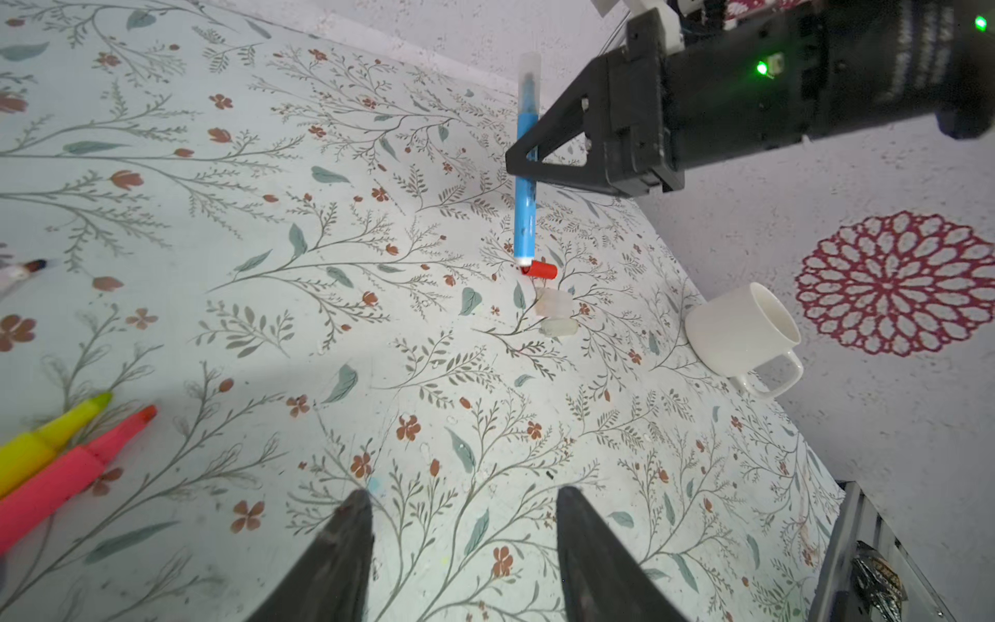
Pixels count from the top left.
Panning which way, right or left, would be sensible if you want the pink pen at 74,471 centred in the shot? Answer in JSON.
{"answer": "left"}
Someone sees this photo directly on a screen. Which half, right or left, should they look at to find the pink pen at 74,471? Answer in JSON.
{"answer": "left"}
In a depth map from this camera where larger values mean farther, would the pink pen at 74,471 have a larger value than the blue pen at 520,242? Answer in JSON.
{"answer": "no"}
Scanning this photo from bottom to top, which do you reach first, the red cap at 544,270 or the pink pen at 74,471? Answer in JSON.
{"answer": "the pink pen"}
